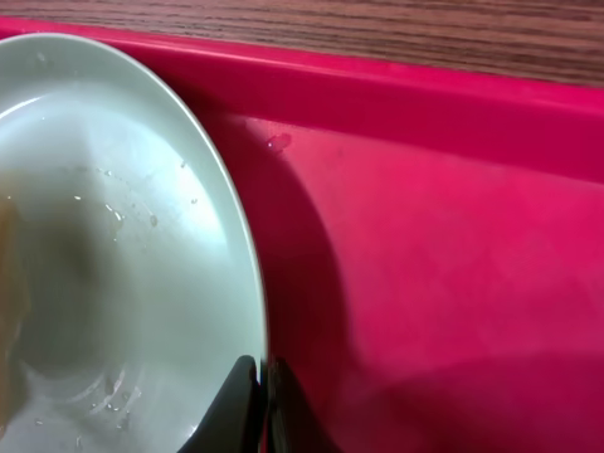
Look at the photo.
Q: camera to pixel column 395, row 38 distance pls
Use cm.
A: 11.3 centimeters
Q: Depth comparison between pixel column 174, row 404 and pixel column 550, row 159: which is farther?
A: Pixel column 174, row 404
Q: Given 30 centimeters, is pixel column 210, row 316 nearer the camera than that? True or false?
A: True
